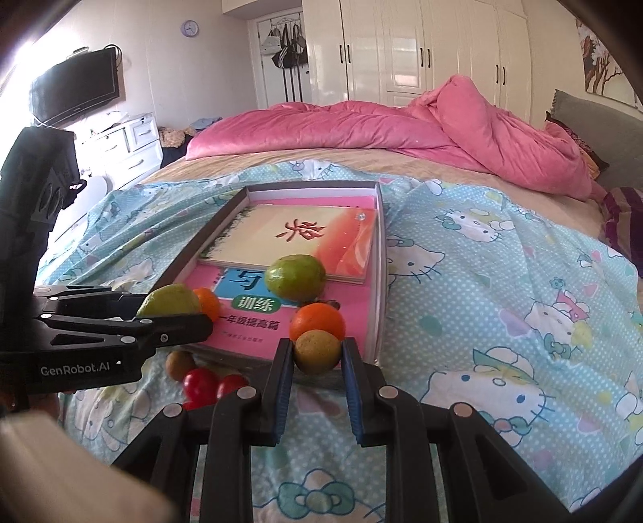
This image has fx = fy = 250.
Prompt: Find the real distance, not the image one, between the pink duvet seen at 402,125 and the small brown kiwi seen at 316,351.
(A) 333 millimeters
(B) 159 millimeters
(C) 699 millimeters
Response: (C)

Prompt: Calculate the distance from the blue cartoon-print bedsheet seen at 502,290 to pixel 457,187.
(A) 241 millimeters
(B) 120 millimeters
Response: (A)

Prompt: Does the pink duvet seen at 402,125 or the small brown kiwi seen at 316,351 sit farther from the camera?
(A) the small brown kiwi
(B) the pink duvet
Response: (B)

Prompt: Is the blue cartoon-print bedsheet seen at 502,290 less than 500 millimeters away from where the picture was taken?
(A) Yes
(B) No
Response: (A)

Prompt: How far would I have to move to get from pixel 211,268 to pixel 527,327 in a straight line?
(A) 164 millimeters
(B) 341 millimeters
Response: (B)

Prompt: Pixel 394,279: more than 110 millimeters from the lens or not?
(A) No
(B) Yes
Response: (B)

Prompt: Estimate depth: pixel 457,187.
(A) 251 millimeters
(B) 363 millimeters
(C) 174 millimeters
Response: (B)

